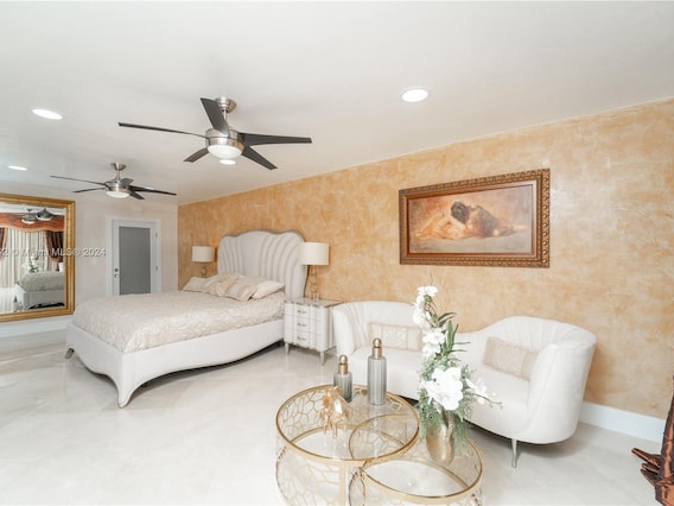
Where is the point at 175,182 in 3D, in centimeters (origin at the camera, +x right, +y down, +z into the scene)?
(-249, -108, 471)

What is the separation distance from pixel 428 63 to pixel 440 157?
5.00 ft

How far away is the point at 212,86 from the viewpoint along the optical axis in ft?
6.52

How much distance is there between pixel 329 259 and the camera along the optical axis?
4194mm

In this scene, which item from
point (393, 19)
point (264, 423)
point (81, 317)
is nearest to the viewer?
point (393, 19)

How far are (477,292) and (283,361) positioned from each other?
2418 millimetres

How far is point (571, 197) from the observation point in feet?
8.37

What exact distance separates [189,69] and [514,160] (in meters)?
2.66

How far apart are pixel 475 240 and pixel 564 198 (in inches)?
30.0

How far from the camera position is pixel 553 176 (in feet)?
8.58

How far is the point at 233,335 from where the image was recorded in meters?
3.59

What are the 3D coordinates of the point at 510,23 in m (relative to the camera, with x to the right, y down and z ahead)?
(0.83, -1.09, 1.48)

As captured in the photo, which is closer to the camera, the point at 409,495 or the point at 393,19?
the point at 409,495

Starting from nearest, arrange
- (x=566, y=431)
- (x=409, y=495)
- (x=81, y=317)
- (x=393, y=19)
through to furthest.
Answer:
1. (x=409, y=495)
2. (x=393, y=19)
3. (x=566, y=431)
4. (x=81, y=317)

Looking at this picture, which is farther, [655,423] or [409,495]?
[655,423]

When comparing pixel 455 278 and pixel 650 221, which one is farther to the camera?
pixel 455 278

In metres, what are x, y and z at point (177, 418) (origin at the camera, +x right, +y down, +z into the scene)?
(-1.31, 1.36, 2.51)

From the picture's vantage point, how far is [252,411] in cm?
263

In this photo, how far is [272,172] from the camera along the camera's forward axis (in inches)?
166

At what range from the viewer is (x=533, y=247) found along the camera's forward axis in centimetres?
269

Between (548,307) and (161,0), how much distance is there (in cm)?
327

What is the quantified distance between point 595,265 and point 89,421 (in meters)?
4.22

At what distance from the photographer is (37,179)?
4.55m
